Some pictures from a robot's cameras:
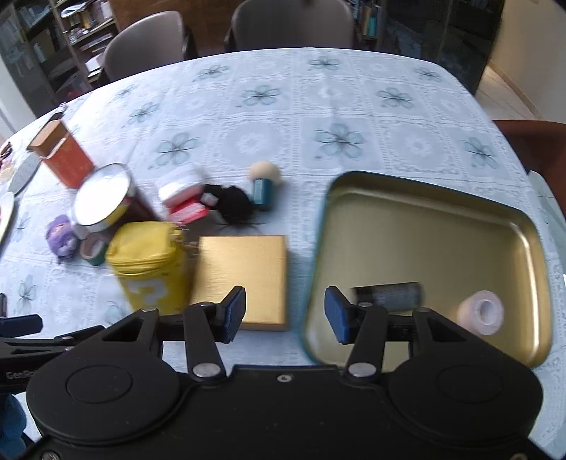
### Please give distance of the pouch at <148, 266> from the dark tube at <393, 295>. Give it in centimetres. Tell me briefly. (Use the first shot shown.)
Around 21.9 cm, point to point.

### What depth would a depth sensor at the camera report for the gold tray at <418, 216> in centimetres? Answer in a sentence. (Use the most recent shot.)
It's 29.0 cm away.

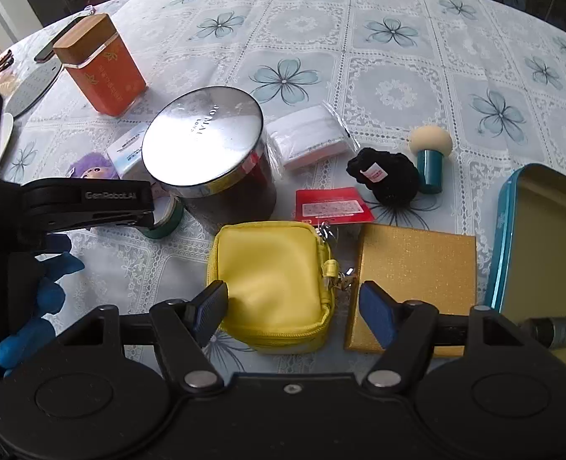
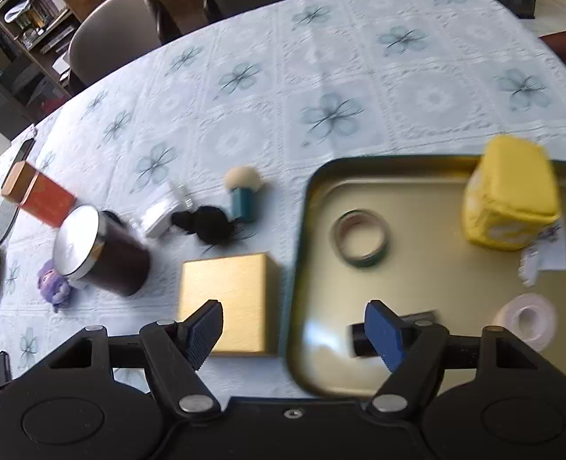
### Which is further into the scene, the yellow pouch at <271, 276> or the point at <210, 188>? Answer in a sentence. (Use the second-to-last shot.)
That's the point at <210, 188>.

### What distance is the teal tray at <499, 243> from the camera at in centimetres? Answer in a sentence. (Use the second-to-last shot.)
I'd estimate 19.9 cm.

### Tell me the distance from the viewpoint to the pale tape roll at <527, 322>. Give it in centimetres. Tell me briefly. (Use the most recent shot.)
About 19.3 cm from the camera.

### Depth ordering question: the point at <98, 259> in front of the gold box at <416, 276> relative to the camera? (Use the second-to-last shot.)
No.

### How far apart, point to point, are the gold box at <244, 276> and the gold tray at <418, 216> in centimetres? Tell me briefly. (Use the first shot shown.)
roughly 21.1 cm

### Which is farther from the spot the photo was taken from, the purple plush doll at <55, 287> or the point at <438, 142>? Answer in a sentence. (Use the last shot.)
That would be the purple plush doll at <55, 287>.

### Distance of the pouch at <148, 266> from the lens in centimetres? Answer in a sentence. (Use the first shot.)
Its depth is about 19.4 cm.

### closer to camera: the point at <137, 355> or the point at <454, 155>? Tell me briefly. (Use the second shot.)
The point at <137, 355>, I think.

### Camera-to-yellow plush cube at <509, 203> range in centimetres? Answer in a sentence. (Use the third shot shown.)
That's 19.2 cm.

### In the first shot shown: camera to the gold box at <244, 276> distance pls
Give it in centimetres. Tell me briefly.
Roughly 23.5 cm from the viewpoint.

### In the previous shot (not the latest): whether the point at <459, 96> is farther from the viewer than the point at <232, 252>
Yes.

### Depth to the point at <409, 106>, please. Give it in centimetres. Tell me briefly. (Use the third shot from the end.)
Looks like 40.5 cm.

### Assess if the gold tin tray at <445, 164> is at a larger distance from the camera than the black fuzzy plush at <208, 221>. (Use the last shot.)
No.

